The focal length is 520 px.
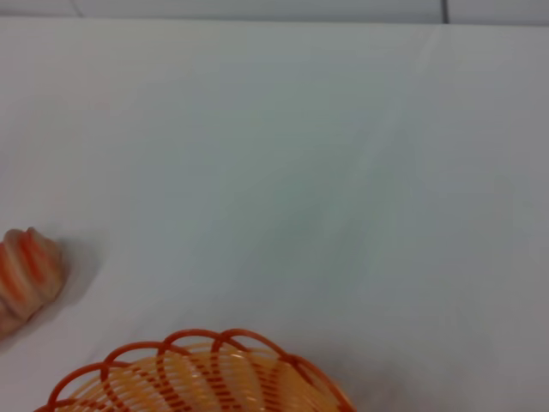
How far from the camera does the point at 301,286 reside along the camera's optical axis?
0.30 metres

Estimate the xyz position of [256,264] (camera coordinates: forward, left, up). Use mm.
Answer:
(321, 15, -36)

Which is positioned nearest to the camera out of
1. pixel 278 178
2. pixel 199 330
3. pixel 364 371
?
pixel 364 371

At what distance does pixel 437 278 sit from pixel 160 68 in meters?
0.33

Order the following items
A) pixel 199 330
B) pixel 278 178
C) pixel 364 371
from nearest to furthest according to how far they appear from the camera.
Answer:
pixel 364 371 → pixel 199 330 → pixel 278 178

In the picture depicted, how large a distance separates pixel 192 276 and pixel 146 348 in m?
0.05

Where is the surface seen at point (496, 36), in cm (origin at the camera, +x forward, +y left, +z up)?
(36.9, -15.2, 12.0)

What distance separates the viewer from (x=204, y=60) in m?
0.47

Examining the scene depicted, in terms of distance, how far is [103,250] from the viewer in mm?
373

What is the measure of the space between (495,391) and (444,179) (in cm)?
12.5

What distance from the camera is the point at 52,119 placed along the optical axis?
49.8cm

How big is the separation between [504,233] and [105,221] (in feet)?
0.90

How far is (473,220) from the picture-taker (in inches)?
11.46

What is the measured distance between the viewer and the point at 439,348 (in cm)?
25.6

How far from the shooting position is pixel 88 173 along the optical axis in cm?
43.1

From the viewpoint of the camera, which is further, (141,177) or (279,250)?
(141,177)

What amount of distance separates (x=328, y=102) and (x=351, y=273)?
146 mm

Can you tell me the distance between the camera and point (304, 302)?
294 mm

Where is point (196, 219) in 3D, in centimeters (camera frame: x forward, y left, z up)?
(36.0, 5.8, -0.8)

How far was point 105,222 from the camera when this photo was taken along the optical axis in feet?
1.28

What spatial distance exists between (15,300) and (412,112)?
0.29 meters

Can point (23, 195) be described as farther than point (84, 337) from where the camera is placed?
Yes
